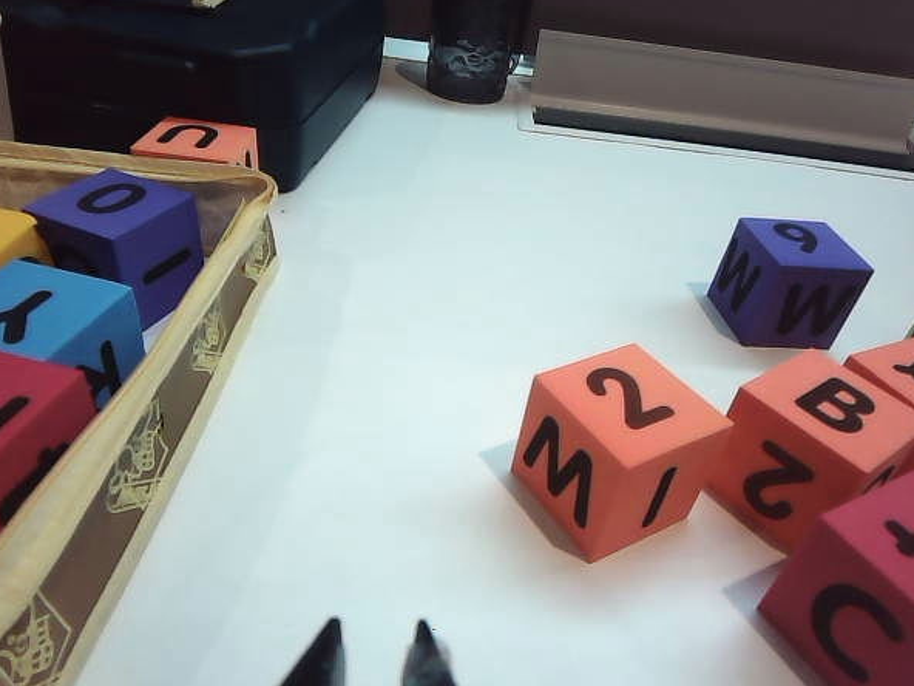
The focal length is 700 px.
- Along the gripper's forward direction, how far do the fingertips have left to the orange foam cube at (619, 433)?
A. 186 millimetres
B. 89 millimetres
C. 129 millimetres
- C
- Is the orange foam cube at (619, 433) positioned to the left or right of the gripper in this frame?
A. left
B. right
- B
